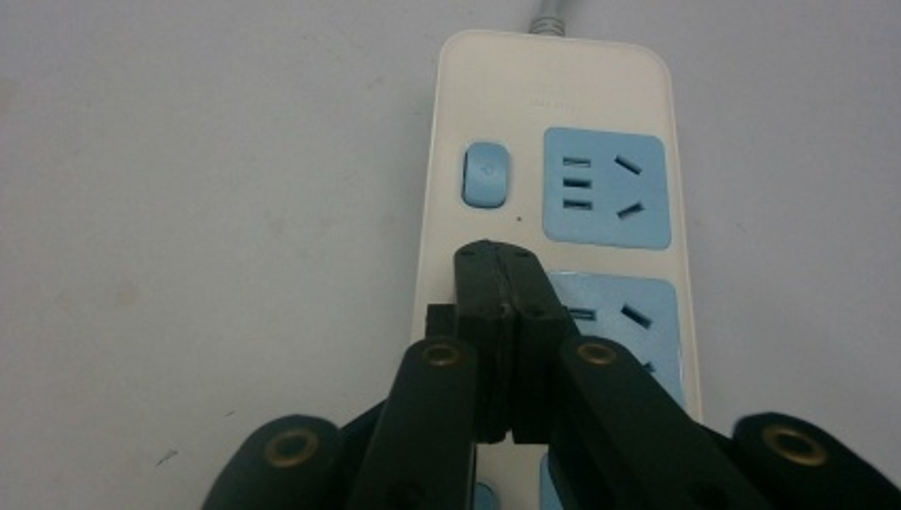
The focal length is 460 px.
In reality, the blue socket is 3 cm wide.
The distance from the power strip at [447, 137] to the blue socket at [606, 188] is 5 cm.
